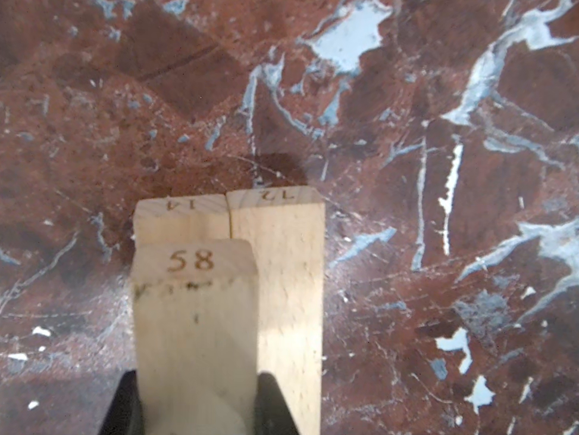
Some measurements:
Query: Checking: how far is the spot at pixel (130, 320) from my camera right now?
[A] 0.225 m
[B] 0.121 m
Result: [B] 0.121 m
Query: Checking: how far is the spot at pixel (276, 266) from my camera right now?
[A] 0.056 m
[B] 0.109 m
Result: [B] 0.109 m
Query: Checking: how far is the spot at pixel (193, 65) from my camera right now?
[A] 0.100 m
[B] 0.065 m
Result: [A] 0.100 m
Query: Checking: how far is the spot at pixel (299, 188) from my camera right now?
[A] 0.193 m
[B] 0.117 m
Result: [B] 0.117 m
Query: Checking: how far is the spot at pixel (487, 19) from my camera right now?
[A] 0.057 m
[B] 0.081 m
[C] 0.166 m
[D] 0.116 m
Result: [D] 0.116 m
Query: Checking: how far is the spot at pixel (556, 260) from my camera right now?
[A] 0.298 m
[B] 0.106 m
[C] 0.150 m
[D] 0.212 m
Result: [C] 0.150 m
